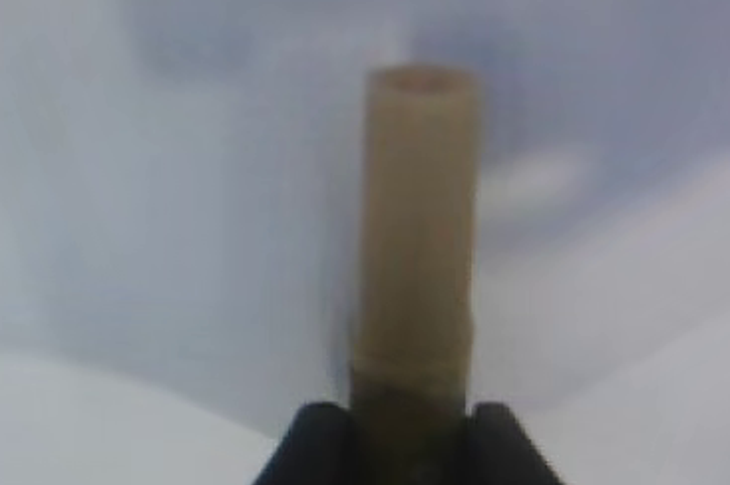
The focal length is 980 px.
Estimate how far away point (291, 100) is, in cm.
10.5
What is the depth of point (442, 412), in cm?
10.9
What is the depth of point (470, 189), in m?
0.106
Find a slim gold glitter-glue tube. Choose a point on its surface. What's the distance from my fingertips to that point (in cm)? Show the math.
Where the fingertips would meet: at (404, 476), depth ≈ 12.0 cm
Slim gold glitter-glue tube: at (410, 362), depth ≈ 10.7 cm
Ahead = object depth - fingertip depth = 10.7 - 12.0 = -1.3 cm
Right of the fingertips ≈ 0.0 cm
Down from the fingertips ≈ -1.6 cm
Distance = √(ahead² + right² + down²) = √((-1.3)² + 0.0² + (-1.6)²) = 2.1 cm
